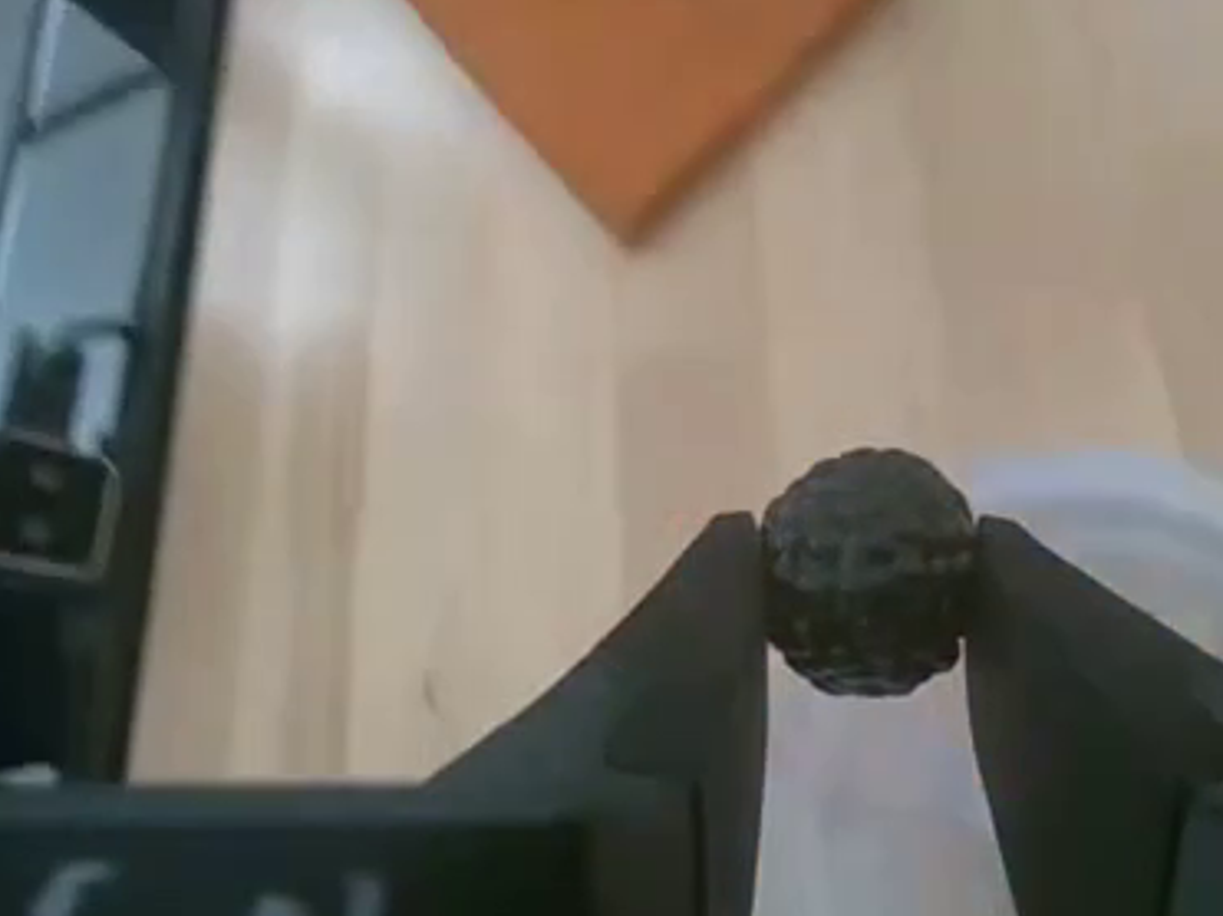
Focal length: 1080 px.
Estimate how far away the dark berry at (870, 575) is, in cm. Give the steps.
Physical size ~ 2.4 cm
Edges: (870, 449), (870, 696)
Size in the image = 696 - 449 = 247 px
Depth = focal length * physical size / size in the image = 1080 * 2.4 / 247 = 10.5 cm
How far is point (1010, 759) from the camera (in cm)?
8.8
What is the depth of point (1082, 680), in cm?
7.4
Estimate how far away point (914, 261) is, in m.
0.28
